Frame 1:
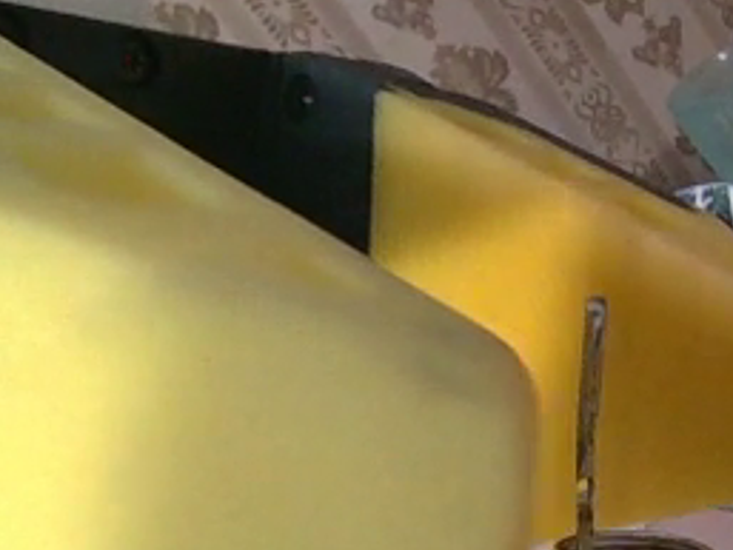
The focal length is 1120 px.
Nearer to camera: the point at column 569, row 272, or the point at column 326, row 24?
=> The point at column 569, row 272
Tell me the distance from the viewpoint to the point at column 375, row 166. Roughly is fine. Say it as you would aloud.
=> Five inches
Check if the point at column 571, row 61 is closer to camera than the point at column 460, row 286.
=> No
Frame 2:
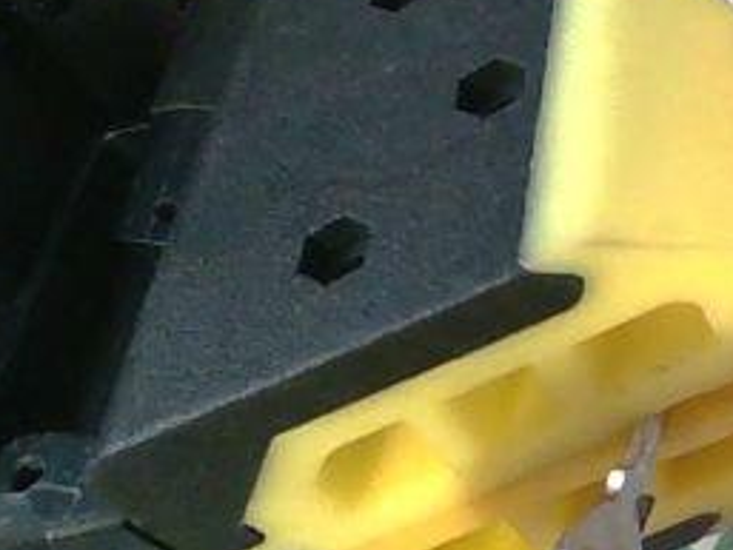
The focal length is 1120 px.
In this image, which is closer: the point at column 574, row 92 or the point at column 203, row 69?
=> The point at column 574, row 92
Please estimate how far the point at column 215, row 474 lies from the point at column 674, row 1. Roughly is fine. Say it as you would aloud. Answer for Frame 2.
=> Two inches
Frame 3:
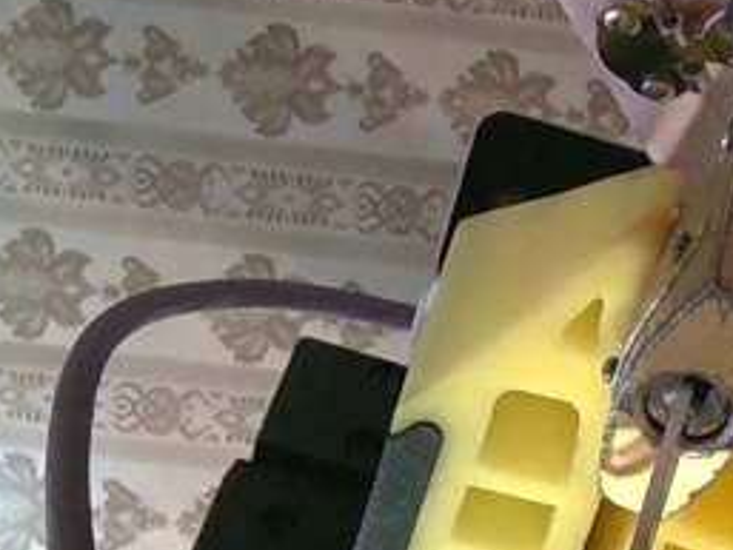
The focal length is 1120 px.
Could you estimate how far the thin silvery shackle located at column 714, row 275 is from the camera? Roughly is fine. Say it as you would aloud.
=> Four inches
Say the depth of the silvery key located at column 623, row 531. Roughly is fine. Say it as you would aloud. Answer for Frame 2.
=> Three inches
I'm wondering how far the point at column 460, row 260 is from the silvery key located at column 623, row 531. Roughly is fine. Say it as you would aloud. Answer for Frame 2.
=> One inch
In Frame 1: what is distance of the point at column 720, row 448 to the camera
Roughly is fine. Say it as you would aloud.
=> Four inches
